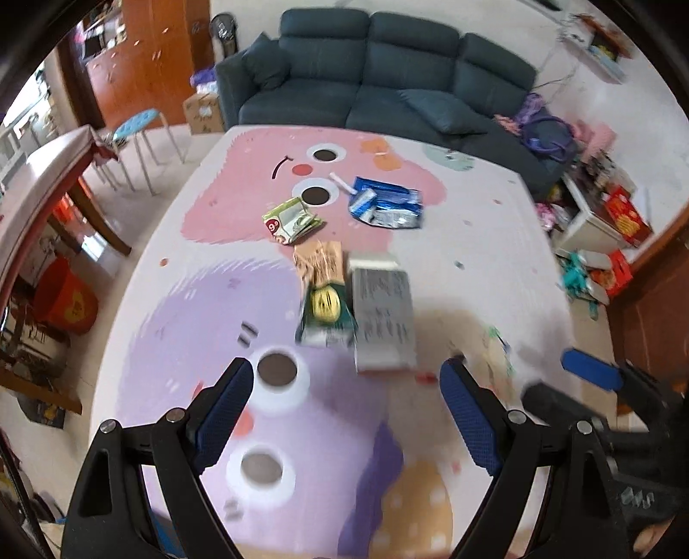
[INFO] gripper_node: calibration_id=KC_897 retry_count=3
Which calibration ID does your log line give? The calibration ID is KC_897.
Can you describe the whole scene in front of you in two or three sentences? You are looking down at a table covered with a pastel cartoon design, with a few wrappers and a grey block-shaped item near its middle. Black gripper jaws with blue pads reach in from the bottom of the view. Behind the table are a dark sofa, a stool, a wooden cabinet and some household clutter.
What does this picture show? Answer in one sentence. It shows several wrappers and a grey box-like item on a table with a cartoon-patterned cover, with black gripper jaws in front and a sofa behind.
From where this photo was taken, how far away is the flat grey-white box at pixel x=383, y=314? Around 26.1 centimeters.
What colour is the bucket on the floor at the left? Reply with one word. Orange
whether the dark blue sofa at pixel x=379, y=78 is farther from the viewer than the brown paper wrapper at pixel x=319, y=258
(yes/no) yes
